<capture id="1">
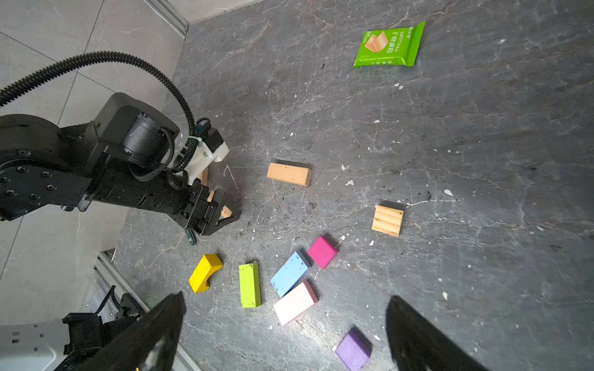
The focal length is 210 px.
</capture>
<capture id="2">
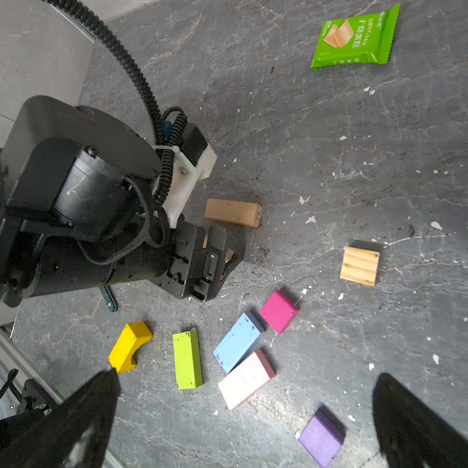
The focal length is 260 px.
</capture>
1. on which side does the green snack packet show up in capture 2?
right
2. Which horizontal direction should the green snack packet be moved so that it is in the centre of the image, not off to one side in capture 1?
left
